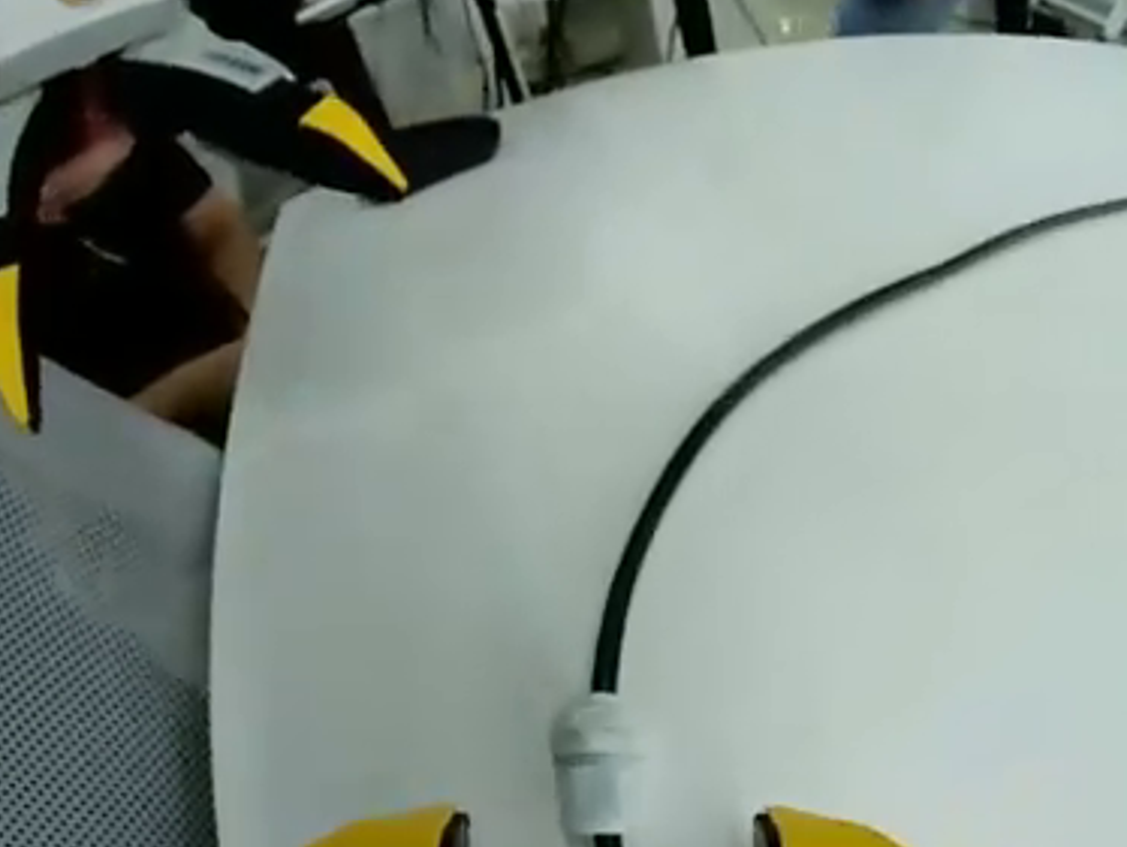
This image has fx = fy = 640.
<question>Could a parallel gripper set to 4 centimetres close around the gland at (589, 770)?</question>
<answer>Yep</answer>
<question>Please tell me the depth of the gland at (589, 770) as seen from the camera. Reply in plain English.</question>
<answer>Measured from the camera, the gland at (589, 770) is 14.3 centimetres away.</answer>
